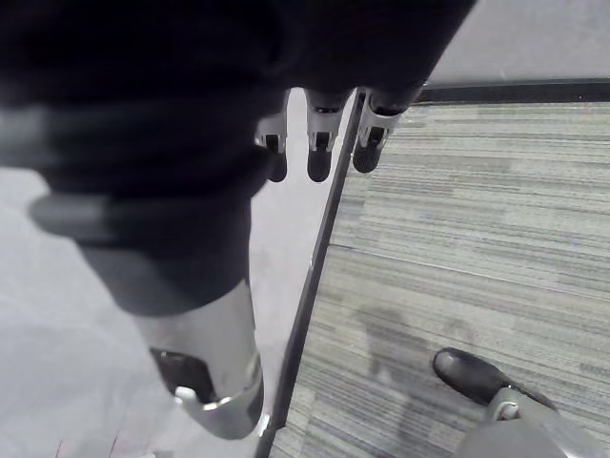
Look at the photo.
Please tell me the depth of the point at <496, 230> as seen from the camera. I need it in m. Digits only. 0.590
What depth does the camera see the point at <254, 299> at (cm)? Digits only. 51.8
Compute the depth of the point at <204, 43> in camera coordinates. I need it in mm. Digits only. 37
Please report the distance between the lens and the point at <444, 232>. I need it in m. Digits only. 0.635
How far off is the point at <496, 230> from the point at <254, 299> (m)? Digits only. 0.508
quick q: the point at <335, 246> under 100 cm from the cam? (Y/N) Y
